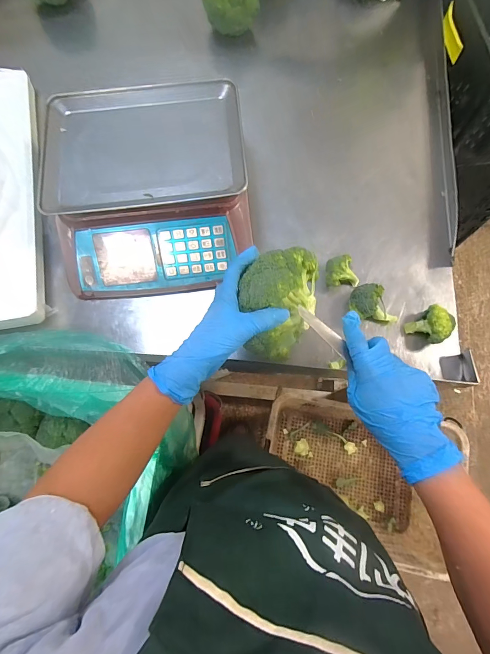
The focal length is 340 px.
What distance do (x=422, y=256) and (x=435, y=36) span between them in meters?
0.514

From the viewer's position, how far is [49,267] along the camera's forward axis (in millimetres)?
619

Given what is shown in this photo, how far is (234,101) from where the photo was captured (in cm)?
57.0

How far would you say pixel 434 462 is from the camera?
0.318 metres

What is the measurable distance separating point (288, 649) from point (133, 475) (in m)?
0.225

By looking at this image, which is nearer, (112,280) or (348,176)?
(112,280)

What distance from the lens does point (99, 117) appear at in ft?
1.924

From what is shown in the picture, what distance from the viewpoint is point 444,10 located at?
74.0 cm

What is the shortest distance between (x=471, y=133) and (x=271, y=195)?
0.524 meters

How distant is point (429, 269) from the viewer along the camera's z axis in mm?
593

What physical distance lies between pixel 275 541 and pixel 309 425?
1061 millimetres

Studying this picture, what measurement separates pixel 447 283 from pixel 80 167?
645mm

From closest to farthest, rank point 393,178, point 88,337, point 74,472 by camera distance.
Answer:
point 74,472 < point 88,337 < point 393,178

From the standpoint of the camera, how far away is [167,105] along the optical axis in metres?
0.587

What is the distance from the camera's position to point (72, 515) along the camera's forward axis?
0.276 meters

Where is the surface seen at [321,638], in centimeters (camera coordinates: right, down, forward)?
(4.8, 19.4, 21.2)

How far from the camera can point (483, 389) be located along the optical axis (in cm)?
130.8

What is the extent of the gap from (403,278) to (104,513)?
0.560 meters

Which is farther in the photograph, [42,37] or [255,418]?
[255,418]

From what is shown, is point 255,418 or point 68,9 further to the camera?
point 255,418

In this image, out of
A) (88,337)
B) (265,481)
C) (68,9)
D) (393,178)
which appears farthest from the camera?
(68,9)

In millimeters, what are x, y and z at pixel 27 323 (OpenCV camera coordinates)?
(-351, -5, 548)

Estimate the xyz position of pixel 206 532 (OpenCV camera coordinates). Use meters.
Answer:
(-0.029, 0.157, 0.260)
